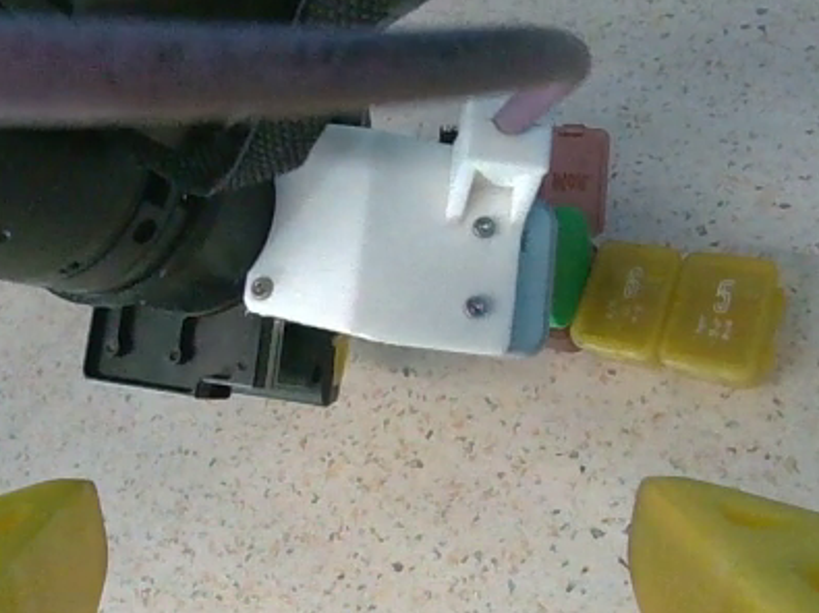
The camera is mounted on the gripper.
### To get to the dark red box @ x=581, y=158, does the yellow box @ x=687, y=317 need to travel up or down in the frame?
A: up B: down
A

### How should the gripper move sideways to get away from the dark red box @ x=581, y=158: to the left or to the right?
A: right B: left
B

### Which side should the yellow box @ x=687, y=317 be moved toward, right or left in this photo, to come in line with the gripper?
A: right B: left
B

